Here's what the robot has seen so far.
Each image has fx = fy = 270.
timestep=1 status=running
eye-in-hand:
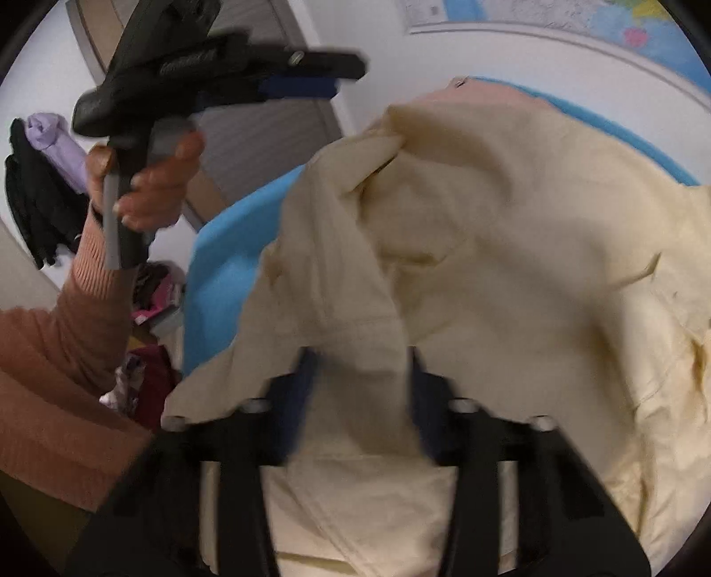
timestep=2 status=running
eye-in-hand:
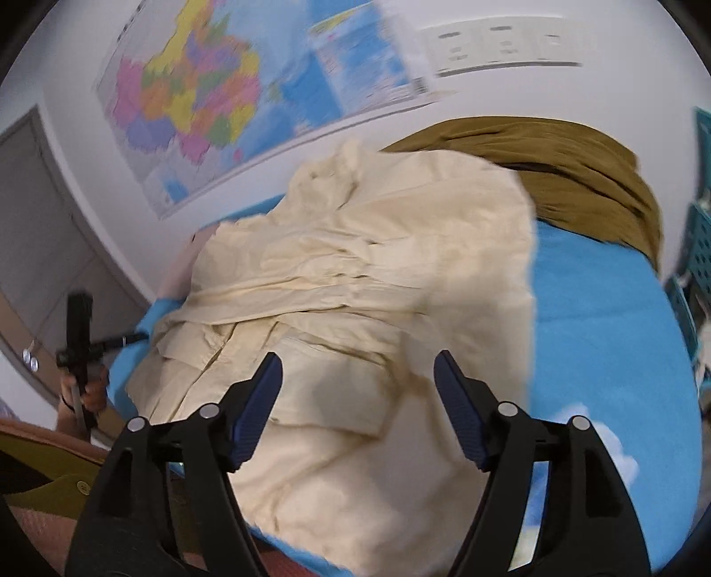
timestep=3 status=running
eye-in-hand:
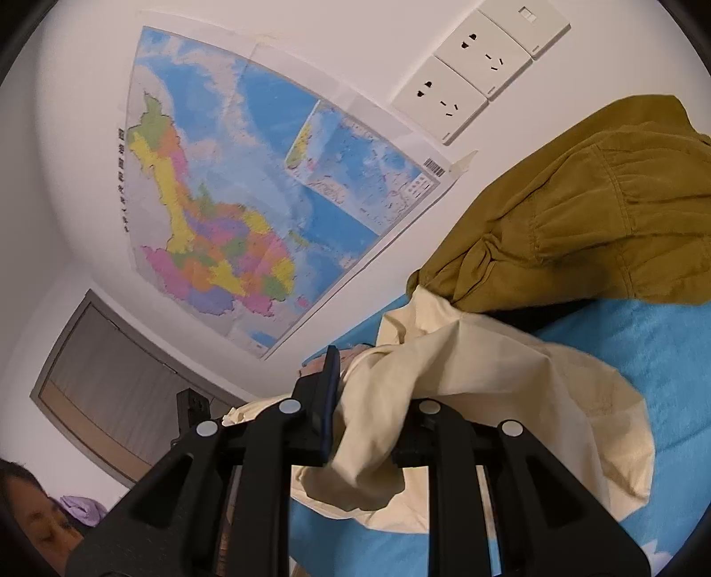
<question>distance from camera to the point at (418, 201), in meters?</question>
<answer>0.36 metres</answer>
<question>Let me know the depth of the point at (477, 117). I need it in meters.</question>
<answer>0.25 metres</answer>
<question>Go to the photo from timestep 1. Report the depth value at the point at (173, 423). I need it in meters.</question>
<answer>0.06 metres</answer>
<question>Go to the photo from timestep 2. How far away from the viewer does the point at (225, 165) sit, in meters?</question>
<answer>0.55 metres</answer>
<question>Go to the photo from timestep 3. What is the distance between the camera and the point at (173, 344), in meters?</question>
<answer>1.26 metres</answer>
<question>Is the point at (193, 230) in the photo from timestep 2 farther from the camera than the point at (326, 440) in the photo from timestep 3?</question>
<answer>Yep</answer>
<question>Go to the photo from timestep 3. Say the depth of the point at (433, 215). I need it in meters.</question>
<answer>0.37 metres</answer>
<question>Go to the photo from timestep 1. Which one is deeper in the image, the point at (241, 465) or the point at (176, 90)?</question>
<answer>The point at (176, 90)</answer>
